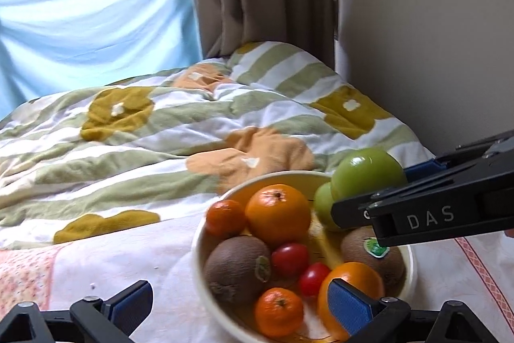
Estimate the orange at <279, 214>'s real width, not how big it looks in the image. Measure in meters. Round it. 0.06m
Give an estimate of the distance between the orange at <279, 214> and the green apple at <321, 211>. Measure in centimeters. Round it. 5cm
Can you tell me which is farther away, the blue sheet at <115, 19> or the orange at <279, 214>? the blue sheet
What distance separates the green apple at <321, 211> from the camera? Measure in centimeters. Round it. 28cm
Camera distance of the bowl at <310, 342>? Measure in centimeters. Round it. 22cm
